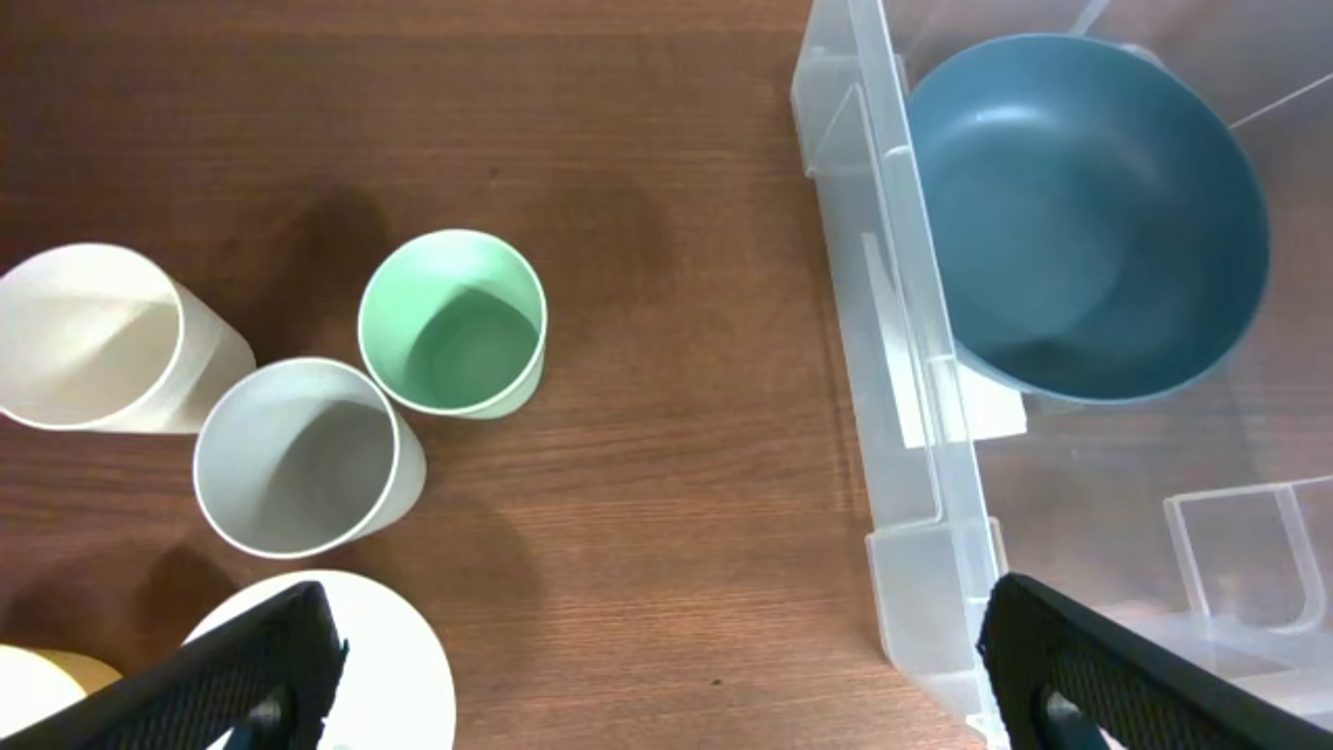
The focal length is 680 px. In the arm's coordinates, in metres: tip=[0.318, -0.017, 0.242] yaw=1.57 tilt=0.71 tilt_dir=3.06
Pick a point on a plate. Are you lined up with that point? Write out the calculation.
Plate: pixel (398, 646)
Going straight down, the gripper lands at: (631, 568)
Gap right in the picture ≈ -0.101 m
Gap up in the picture ≈ -0.033 m
Picture right, in the arm's axes = (cos(yaw), sin(yaw)) = (cos(1.57), sin(1.57)) = (0.001, 1.000)
Picture up, in the arm's axes = (-sin(yaw), cos(yaw)) = (-1.000, 0.001)
Move = gap right * picture right + gap up * picture up = -0.101 * (0.001, 1.000) + (-0.033) * (-1.000, 0.001) = (0.033, -0.101) m
Goal = tip + move = (0.318, -0.017) + (0.033, -0.101) = (0.351, -0.118) m
Distance to move = sqrt(0.033^2 + (-0.101)^2) = 0.106 m
Lined up (within 0.02 m)? 0.106 >= 0.02, so no
